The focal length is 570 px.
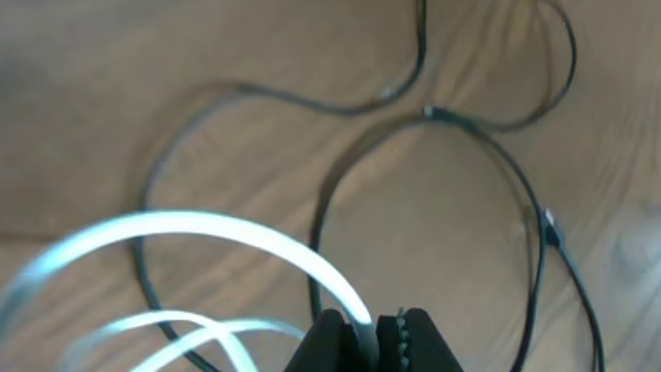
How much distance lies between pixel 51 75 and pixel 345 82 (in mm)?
198

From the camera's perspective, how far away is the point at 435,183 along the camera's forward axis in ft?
1.408

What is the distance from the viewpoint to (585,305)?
439 millimetres

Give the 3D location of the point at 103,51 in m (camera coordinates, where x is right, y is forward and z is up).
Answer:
(-0.147, 0.373, 0.088)

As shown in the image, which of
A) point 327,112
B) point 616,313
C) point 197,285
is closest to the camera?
point 197,285

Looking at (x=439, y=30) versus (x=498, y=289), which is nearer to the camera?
(x=498, y=289)

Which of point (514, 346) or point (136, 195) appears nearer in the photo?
point (136, 195)

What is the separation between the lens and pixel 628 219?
19.26 inches

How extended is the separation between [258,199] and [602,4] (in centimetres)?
45.7

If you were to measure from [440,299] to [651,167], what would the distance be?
282 millimetres

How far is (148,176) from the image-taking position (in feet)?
1.167

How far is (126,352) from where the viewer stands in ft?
1.054

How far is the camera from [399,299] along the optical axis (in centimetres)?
38.7

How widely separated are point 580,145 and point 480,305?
0.640ft

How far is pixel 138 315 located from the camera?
0.327 metres

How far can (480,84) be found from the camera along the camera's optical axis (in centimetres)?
48.1

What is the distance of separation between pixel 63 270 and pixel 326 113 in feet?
0.643

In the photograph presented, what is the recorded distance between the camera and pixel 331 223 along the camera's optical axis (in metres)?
0.388

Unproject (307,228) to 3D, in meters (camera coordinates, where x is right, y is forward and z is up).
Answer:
(-0.015, 0.381, -0.028)

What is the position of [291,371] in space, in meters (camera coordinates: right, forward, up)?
(-0.005, 0.073, -0.023)

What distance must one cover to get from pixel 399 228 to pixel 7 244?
0.238m

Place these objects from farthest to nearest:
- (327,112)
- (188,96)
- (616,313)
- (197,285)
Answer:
(616,313) → (327,112) → (188,96) → (197,285)

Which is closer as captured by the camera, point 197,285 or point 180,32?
point 197,285
